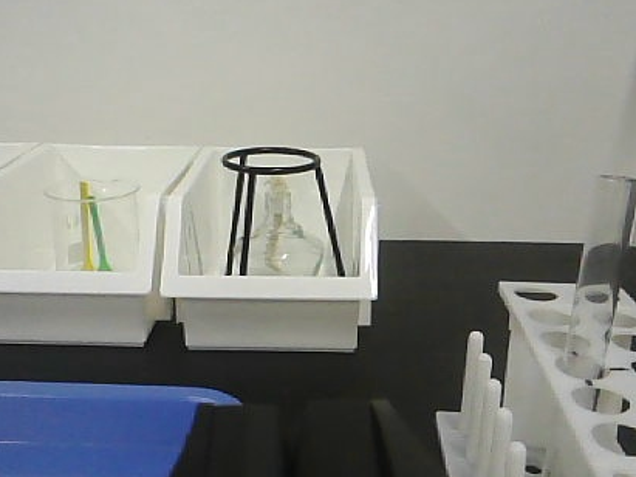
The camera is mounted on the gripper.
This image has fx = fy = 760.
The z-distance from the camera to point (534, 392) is 40.6cm.
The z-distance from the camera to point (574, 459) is 32.4cm.
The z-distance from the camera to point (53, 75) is 78.3cm.
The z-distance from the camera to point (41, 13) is 76.4cm.
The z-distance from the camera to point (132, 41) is 77.1cm.
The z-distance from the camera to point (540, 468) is 43.2cm.
